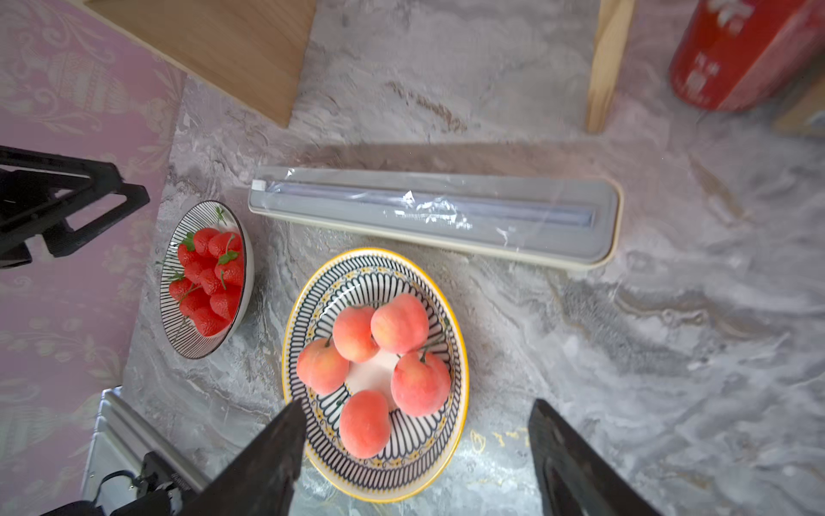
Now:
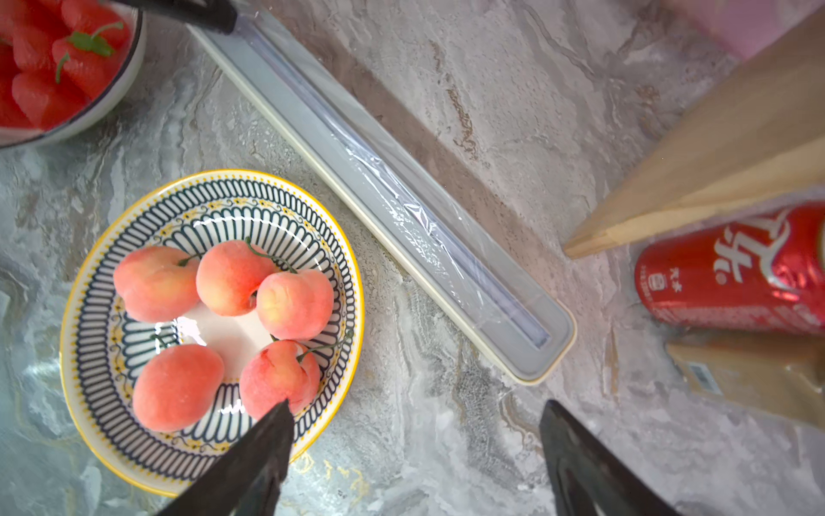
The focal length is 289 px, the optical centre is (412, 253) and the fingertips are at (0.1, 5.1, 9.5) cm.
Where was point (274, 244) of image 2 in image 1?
[370, 296]
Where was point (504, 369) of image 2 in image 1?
[572, 265]
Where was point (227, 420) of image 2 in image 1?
[407, 435]
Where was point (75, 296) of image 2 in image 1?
[288, 400]
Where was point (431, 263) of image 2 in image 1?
[463, 229]
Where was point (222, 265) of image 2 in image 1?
[343, 327]
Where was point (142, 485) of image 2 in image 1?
[382, 500]
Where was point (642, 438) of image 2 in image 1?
[816, 237]
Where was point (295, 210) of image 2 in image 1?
[368, 265]
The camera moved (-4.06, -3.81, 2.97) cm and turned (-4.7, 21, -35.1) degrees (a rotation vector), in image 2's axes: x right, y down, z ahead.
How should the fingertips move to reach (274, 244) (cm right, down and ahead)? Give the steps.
Same point in image 1: (370, 296)
Lens distortion: small, but non-square pixels can throw off triangulation
Estimated depth ~ 24.0 cm
Right of the camera = (x - centre x) * depth / focal length = (274 - 412) * 24.0 / 289 = -11.5 cm
Down from the camera = (y - centre y) * depth / focal length = (244 - 253) * 24.0 / 289 = -0.7 cm
From the fingertips = (right, down, depth) - fingertips = (-11.5, -0.7, 24.0) - (0.1, 5.1, 9.5) = (-11.6, -5.8, 14.5) cm
Would the fingertips close on that exact spot? no
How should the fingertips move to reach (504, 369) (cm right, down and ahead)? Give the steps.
Same point in image 1: (572, 265)
Lens distortion: small, but non-square pixels can throw off triangulation
Estimated depth ~ 17.6 cm
Right of the camera ~ 5.6 cm
Down from the camera ~ 6.6 cm
From the fingertips = (right, down, depth) - fingertips = (5.6, 6.6, 17.6) - (0.1, 5.1, 9.5) = (5.5, 1.5, 8.1) cm
Would the fingertips close on that exact spot? no
